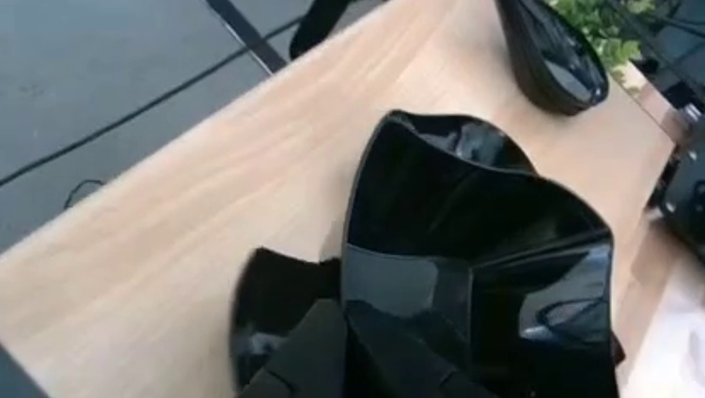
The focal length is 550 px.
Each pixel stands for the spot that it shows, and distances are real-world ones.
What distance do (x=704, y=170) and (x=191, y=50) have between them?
1.203 metres

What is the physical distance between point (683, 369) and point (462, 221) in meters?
0.503

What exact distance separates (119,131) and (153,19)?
0.369m

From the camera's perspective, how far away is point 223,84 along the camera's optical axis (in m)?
1.458

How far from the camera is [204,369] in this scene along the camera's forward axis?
0.602 ft

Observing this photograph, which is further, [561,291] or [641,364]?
[641,364]

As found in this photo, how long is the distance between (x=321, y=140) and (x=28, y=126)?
1142 millimetres

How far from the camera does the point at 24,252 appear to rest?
170 millimetres

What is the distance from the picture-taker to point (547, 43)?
0.332m

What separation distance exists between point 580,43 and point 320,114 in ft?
0.587

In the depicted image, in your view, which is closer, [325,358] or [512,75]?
[325,358]

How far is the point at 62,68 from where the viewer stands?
1.242 meters

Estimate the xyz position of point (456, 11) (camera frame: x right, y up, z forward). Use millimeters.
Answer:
(60, 111, 342)

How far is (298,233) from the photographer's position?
226 millimetres

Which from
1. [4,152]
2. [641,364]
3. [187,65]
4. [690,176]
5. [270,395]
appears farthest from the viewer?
[187,65]

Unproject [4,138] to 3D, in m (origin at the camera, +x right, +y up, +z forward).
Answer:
(-0.745, 0.131, 1.111)

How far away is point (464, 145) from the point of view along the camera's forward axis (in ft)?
0.833

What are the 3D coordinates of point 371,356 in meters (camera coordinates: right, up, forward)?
(0.003, -0.023, 0.080)

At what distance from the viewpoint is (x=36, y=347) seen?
160mm

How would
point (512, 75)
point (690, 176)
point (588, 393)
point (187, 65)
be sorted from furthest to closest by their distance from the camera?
1. point (187, 65)
2. point (690, 176)
3. point (512, 75)
4. point (588, 393)

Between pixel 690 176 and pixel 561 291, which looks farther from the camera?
pixel 690 176

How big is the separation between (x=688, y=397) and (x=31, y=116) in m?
1.254

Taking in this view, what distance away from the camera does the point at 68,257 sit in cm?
17.6
